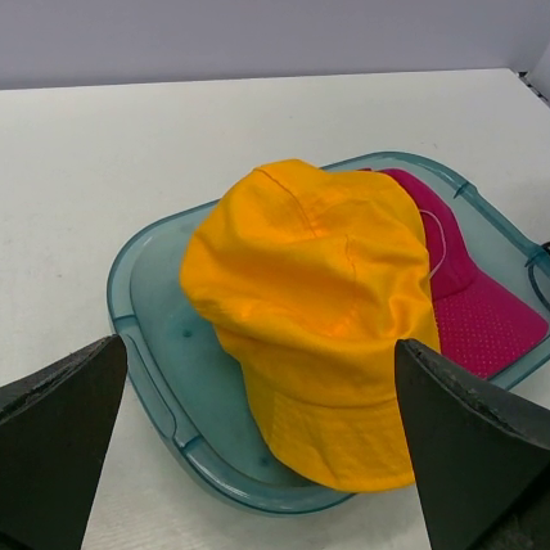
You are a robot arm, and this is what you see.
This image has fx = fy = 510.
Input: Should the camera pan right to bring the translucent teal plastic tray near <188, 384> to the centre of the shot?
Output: No.
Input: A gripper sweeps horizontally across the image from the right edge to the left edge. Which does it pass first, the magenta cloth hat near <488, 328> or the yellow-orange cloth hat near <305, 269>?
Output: The magenta cloth hat.
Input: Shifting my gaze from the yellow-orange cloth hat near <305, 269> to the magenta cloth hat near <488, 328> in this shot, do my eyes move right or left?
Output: Right.
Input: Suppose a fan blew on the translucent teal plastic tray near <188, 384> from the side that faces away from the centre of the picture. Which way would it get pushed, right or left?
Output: Right.
